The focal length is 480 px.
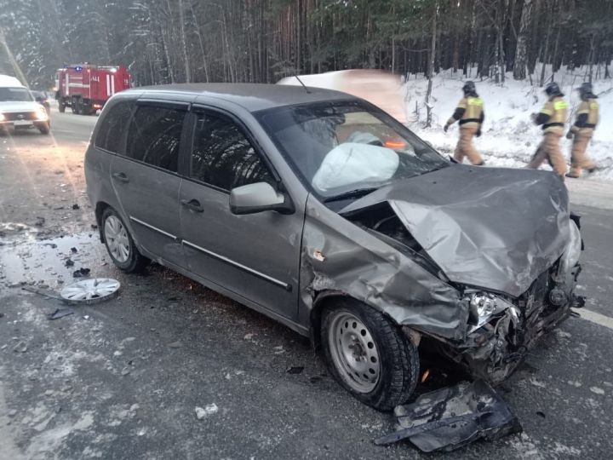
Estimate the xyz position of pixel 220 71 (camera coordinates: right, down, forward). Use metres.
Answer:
(-6.48, -12.02, 36.09)

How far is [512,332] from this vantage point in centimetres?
249

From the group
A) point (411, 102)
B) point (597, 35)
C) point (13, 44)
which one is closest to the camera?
point (597, 35)

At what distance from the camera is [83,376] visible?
3.15 meters

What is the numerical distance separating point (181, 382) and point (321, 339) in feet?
3.11

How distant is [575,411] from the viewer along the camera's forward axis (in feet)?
8.90

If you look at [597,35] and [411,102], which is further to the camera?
[411,102]

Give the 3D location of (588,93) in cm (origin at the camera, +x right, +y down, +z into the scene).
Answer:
(523, -253, 884)

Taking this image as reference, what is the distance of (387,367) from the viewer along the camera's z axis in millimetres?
2582

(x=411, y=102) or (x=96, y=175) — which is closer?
(x=96, y=175)

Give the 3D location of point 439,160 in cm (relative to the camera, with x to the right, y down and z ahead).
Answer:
(108, -56, 385)

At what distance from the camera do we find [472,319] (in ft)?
7.67

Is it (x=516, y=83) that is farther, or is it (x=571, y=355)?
(x=516, y=83)

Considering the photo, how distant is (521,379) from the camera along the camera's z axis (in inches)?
118

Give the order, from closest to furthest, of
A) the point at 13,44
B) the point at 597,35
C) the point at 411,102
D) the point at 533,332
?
the point at 533,332
the point at 597,35
the point at 411,102
the point at 13,44

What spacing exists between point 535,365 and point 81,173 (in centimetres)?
975

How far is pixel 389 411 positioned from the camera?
8.88 ft

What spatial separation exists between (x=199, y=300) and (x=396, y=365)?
2.23 metres

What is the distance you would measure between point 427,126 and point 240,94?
13.7 metres

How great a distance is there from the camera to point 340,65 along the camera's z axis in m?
22.2

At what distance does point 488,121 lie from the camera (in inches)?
585

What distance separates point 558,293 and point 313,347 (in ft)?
5.01

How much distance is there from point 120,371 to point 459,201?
246 centimetres
